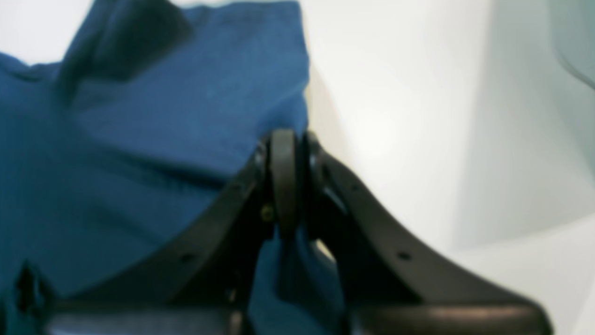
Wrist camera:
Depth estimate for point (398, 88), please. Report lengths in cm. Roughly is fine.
Looks like 19cm.
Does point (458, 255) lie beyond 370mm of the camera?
No
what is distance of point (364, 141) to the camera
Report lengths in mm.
Its depth is about 179mm.
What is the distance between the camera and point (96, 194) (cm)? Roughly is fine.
I'd estimate 15cm.
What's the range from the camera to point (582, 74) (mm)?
215mm or so.
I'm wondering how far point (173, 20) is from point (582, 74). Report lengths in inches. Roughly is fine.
~13in
